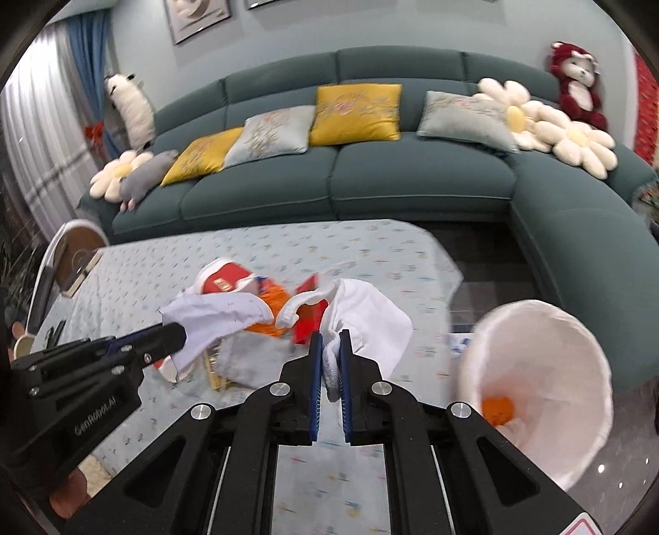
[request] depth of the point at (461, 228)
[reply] Approximately 110.0 centimetres.
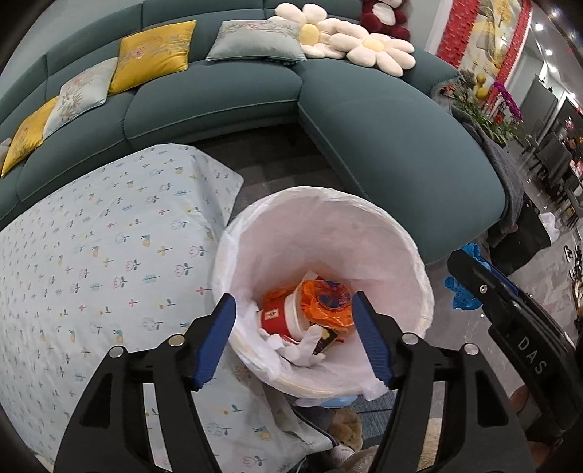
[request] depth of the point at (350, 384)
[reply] Approximately 17.3 centimetres.
